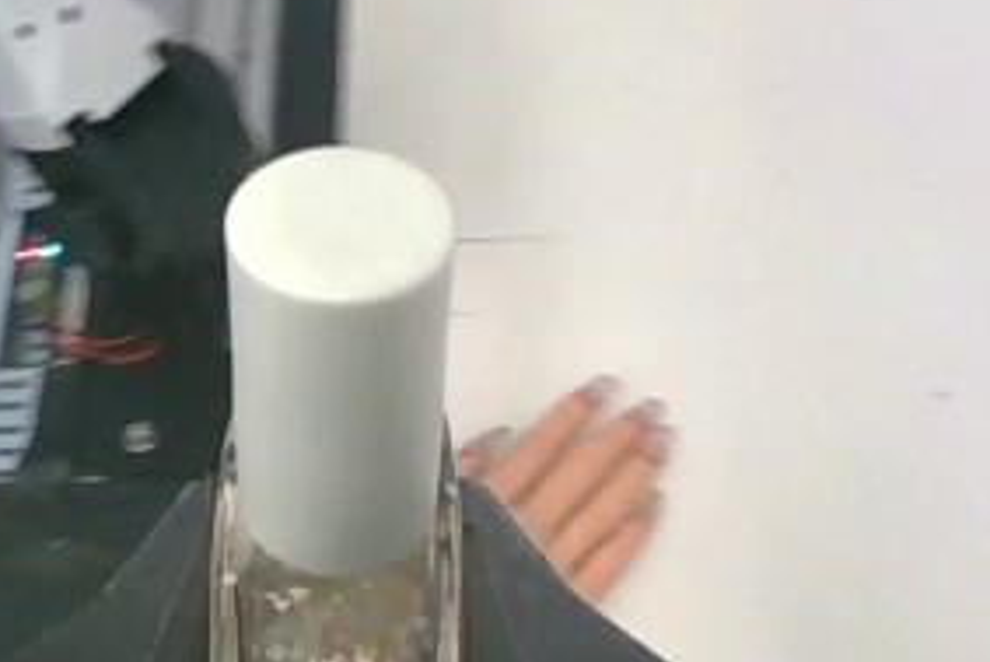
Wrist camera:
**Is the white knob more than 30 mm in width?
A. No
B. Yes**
A.

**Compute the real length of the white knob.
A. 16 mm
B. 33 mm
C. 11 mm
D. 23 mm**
B.

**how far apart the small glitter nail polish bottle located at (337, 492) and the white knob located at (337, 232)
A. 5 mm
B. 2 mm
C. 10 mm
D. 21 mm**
D.

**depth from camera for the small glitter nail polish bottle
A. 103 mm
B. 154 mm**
A.

